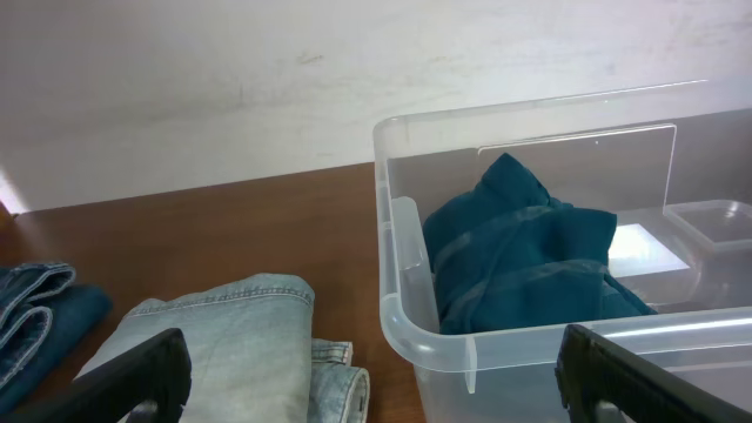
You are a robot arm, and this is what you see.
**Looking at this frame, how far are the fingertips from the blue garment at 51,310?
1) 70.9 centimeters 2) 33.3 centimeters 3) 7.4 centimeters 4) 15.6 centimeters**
2

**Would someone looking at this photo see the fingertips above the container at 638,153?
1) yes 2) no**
2

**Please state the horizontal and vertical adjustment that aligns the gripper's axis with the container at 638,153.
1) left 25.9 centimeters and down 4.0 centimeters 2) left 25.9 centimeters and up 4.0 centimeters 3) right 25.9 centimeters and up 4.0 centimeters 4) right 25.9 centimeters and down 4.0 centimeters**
4

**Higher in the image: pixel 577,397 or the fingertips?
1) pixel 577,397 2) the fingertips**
2

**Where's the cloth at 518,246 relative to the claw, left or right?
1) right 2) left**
1

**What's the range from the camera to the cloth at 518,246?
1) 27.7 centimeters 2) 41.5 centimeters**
1

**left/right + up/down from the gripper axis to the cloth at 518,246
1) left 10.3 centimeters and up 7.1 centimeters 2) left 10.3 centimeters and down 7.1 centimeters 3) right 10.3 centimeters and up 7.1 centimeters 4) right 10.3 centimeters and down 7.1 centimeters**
4

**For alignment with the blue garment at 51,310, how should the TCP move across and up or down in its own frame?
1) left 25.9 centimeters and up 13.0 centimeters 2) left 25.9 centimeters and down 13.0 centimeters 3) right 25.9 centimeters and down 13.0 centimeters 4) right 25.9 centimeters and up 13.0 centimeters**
2

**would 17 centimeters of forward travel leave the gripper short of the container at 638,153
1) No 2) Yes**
2

